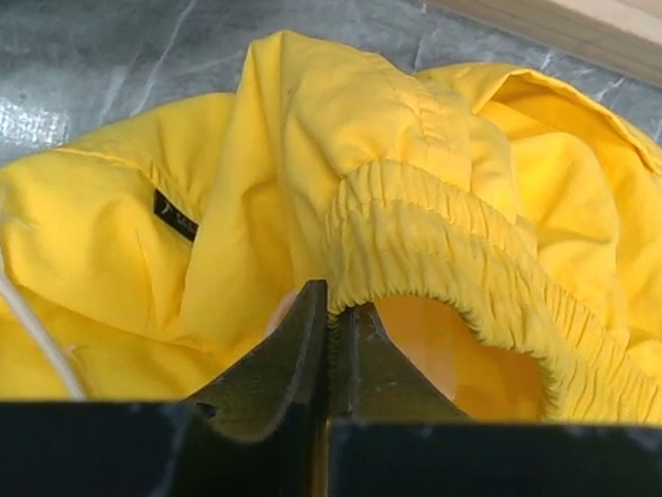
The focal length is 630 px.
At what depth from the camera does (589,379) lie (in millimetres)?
174

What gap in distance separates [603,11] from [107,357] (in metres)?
0.30

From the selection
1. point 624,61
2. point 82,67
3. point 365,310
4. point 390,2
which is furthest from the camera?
point 624,61

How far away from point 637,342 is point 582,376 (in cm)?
6.6

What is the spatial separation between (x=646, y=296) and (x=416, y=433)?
227 millimetres

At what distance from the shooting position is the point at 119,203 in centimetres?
24.6

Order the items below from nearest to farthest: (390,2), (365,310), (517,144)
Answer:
1. (365,310)
2. (517,144)
3. (390,2)

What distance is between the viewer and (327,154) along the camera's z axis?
0.553 feet

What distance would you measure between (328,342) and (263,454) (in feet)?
0.20

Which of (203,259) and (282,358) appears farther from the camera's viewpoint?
(203,259)

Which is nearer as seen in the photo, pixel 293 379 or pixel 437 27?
pixel 293 379

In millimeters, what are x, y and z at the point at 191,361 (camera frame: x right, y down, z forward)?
(-56, 46, 258)

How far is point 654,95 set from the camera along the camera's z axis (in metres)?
0.41

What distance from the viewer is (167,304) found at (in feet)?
0.83

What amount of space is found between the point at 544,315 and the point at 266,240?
108 mm

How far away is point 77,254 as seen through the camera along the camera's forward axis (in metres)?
0.24

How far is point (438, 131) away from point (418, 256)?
0.171 feet

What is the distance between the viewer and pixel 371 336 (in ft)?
0.35

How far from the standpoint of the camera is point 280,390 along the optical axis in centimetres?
8.5

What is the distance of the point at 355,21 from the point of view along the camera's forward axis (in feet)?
1.06

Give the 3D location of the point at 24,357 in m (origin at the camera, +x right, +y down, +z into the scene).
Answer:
(-0.113, 0.040, 0.240)

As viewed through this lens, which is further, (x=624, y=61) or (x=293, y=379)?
(x=624, y=61)

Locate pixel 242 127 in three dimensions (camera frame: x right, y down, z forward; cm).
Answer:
(-3.1, -4.3, 21.9)
